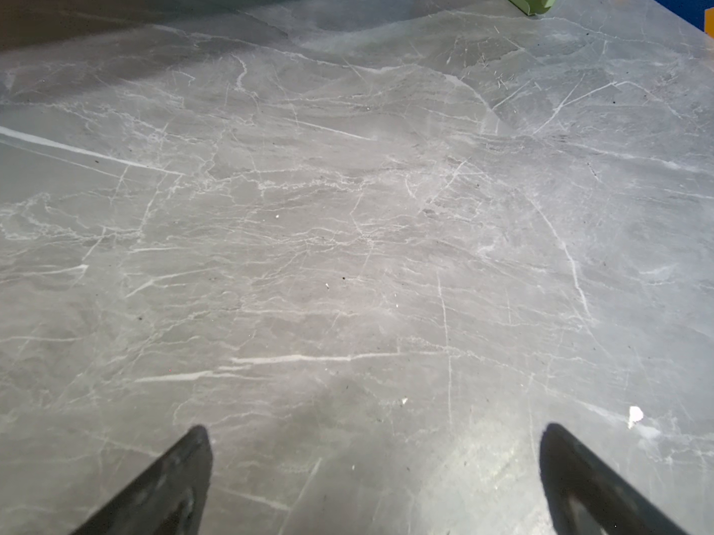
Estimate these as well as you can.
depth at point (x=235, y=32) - 11.1 inches
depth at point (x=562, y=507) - 3.4 inches
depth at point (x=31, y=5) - 10.6 inches
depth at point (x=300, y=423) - 6.4 inches
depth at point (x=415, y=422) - 6.6 inches
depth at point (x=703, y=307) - 8.3 inches
